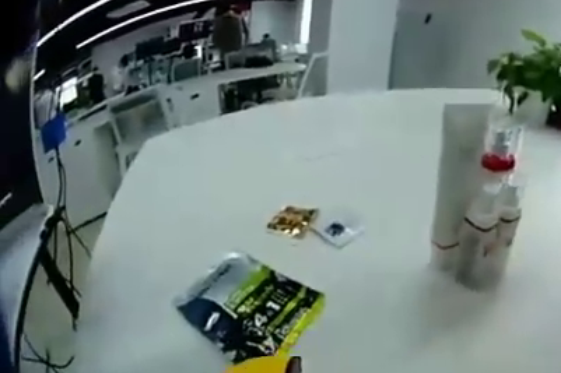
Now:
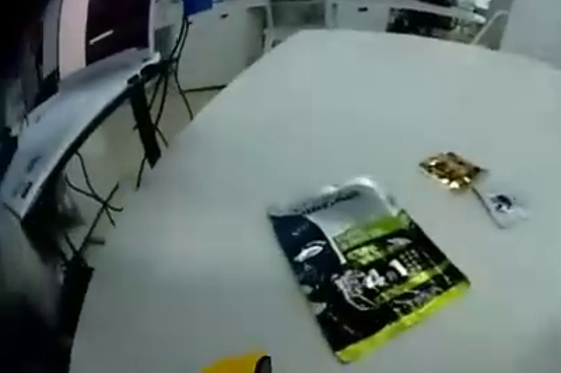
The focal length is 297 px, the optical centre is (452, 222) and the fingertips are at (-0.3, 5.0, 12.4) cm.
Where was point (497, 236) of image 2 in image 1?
[338, 255]
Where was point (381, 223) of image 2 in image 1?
[252, 280]
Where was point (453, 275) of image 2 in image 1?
[312, 295]
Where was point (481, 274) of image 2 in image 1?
[331, 285]
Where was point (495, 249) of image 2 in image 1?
[339, 264]
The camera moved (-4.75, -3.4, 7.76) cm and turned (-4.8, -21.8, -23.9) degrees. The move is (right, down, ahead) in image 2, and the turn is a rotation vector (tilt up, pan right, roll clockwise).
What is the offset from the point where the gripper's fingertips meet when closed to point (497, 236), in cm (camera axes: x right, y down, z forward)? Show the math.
Match in image 1: (338, 255)
Lens distortion: too large to triangulate
Estimated depth: about 28.5 cm
Right of the camera = (x - centre x) * depth / focal length = (497 - 452) * 28.5 / 297 = 4.3 cm
Down from the camera = (y - centre y) * depth / focal length = (236 - 222) * 28.5 / 297 = 1.3 cm
From the fingertips = (right, down, depth) - fingertips = (4.3, 1.3, 28.5) - (-0.3, 5.0, 12.4) = (4.6, -3.7, 16.1) cm
Between the fingers? no
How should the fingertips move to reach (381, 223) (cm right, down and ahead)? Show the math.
Match in image 1: (252, 280)
Lens distortion: too large to triangulate
Estimated depth: about 25.9 cm
Right of the camera: about -6.3 cm
Down from the camera: about 0.2 cm
From the fingertips = (right, down, depth) - fingertips = (-6.3, 0.2, 25.9) - (-0.3, 5.0, 12.4) = (-6.0, -4.8, 13.5) cm
Between the fingers? no
